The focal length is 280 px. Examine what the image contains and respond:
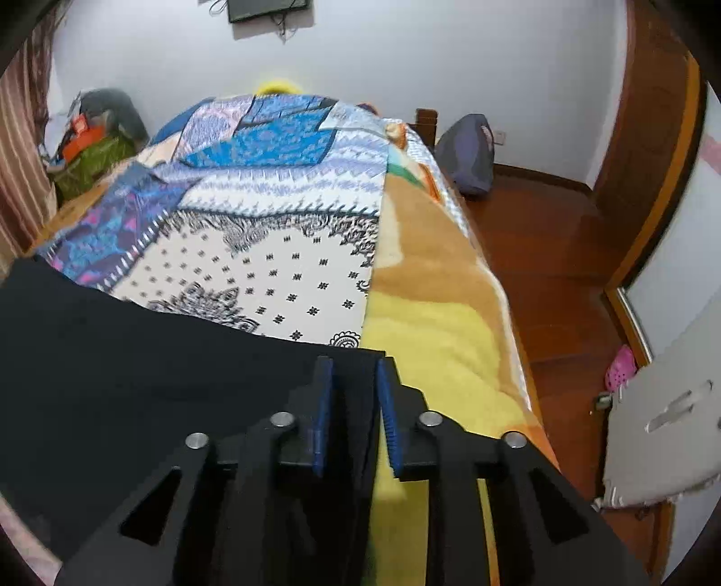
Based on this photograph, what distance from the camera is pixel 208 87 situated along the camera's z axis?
40.08 inches

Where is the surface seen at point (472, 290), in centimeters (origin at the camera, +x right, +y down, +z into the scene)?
(10.1, -0.8, 22.0)

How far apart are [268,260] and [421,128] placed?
30.60 inches

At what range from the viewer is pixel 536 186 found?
1386 millimetres

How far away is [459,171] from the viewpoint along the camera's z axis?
1.130 m

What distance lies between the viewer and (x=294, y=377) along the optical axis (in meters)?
0.142

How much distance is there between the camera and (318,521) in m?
0.096

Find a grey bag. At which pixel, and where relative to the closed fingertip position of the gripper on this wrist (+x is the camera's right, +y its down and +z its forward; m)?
(469, 153), offset (0.551, -0.728, 0.972)

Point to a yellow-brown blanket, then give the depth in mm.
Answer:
(442, 307), 200 mm

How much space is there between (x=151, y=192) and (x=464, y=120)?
1416mm

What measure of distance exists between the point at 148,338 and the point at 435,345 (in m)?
0.188

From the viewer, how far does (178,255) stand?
0.229 metres

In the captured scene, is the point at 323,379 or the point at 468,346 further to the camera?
the point at 468,346

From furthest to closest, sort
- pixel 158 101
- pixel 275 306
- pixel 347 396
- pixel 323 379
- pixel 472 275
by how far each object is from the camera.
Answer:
pixel 158 101, pixel 472 275, pixel 275 306, pixel 347 396, pixel 323 379

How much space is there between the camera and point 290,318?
18.1cm

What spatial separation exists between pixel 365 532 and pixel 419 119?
3.073ft

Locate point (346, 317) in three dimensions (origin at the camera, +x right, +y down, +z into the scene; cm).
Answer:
(-0.4, 1.1, 17.9)

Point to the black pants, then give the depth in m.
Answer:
(135,370), 0.126 m

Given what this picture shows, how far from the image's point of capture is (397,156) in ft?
1.161

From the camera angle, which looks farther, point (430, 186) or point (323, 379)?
point (430, 186)
